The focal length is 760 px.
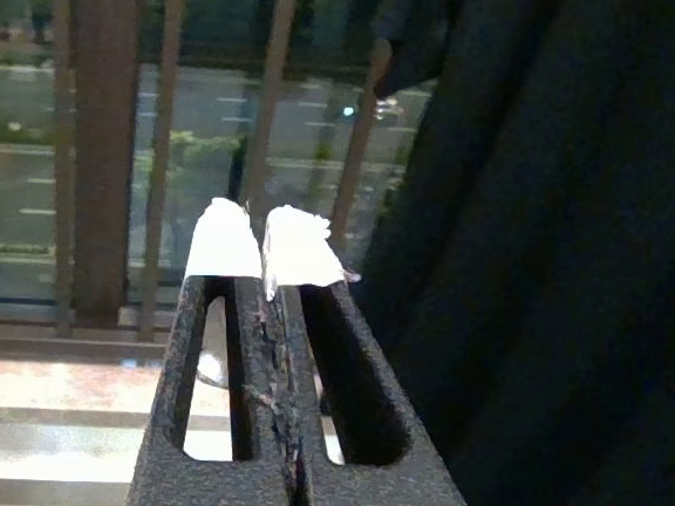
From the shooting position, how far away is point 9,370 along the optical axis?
1058mm

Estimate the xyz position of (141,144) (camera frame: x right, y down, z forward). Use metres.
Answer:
(-0.260, -0.144, 0.968)

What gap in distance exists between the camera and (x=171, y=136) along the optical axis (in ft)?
3.165

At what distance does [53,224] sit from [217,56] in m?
0.357

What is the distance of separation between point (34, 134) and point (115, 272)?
238 millimetres

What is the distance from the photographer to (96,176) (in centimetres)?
95.9

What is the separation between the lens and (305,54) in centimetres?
92.0

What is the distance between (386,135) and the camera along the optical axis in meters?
1.005

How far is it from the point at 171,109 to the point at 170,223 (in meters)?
0.180

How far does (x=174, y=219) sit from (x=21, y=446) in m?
0.443

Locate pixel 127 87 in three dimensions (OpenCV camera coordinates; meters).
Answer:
(-0.259, -0.205, 0.900)

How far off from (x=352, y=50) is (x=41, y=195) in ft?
1.518

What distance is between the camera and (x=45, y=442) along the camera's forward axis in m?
1.132

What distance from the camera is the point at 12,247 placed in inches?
41.51

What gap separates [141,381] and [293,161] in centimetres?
39.6

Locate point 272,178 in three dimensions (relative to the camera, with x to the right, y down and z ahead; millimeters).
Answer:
(-93, -102, 1029)

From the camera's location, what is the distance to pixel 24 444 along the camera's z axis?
1.115m

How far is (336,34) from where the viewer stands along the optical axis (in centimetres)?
91.2
